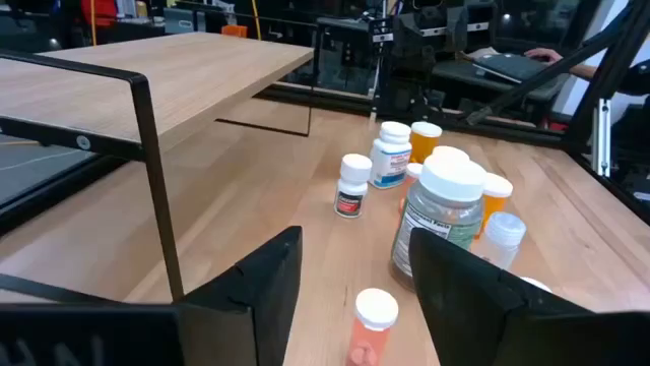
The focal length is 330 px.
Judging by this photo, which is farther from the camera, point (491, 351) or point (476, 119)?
point (476, 119)

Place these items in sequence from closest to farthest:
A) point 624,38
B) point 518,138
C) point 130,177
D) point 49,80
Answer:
point 49,80 < point 130,177 < point 624,38 < point 518,138

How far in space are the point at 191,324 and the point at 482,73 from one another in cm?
103.4

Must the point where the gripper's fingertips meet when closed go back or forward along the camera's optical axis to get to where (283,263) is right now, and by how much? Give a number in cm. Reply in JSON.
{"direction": "back", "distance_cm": 3.1}

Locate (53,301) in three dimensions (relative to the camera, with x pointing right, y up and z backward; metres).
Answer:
(-0.203, -0.085, -0.241)

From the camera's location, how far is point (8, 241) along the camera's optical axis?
28.8 cm

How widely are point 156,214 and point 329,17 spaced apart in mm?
1178

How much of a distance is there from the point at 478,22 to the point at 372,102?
25.7cm

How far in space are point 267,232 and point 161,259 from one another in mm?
101

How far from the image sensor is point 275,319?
74mm

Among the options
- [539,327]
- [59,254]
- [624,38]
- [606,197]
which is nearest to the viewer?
[539,327]

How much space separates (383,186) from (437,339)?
36.6cm

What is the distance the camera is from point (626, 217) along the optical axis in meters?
0.464

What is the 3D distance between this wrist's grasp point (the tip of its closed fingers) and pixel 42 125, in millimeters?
179

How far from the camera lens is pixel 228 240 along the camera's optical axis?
1.063 feet

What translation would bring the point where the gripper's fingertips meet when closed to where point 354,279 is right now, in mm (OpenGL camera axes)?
(15, -65, -191)

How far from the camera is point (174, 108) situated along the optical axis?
0.213 m

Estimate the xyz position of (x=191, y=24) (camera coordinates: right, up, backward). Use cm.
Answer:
(-77.6, 92.0, -185.6)

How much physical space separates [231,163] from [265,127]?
0.148 meters

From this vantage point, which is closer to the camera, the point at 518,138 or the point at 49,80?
the point at 49,80

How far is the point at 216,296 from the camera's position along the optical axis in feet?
0.204

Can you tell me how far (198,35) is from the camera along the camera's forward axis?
0.494 m

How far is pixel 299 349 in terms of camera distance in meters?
0.235

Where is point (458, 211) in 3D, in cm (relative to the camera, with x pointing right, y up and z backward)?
(10.0, -1.9, -25.0)

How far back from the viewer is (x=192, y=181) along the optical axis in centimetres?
40.7

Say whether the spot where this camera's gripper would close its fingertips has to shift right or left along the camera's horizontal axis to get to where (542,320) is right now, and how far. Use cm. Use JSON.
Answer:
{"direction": "right", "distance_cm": 2.2}

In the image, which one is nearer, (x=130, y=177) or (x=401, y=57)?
(x=130, y=177)
